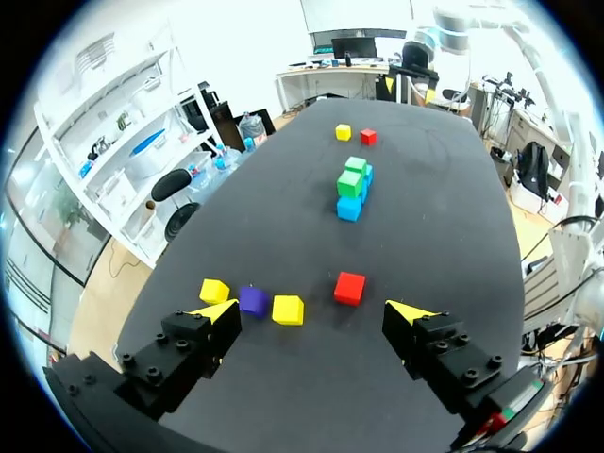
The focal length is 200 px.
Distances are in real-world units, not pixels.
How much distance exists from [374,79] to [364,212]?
123.17 inches

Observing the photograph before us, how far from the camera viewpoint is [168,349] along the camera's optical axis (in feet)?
0.162

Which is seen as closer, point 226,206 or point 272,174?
point 226,206

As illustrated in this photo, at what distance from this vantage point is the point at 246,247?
1.056 feet

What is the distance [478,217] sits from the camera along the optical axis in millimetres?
272

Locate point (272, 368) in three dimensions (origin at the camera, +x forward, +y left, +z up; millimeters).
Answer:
(199, 48, -170)

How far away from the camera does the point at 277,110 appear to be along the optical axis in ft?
8.760

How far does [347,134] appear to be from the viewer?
475 mm

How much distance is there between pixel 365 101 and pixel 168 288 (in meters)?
0.912

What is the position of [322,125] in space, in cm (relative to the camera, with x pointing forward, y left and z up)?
(56.9, -3.5, 33.2)

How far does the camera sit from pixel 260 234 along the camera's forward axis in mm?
336

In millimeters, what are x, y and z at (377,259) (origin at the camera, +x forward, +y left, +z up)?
(270, -93, -40)

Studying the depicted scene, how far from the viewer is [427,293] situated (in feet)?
0.729

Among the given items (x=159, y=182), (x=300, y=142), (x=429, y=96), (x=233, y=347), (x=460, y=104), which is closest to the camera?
(x=233, y=347)

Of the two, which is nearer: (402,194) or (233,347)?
(233,347)

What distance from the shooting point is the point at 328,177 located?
396mm

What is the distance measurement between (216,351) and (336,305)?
190 millimetres

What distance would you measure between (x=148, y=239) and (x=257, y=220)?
1333mm

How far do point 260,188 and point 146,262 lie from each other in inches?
54.49

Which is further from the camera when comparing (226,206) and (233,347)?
(226,206)

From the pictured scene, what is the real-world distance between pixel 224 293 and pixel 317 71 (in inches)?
108.62

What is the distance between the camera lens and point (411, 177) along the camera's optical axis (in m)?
0.361

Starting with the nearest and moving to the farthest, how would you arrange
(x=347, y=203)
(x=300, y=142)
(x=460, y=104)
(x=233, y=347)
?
1. (x=233, y=347)
2. (x=347, y=203)
3. (x=300, y=142)
4. (x=460, y=104)
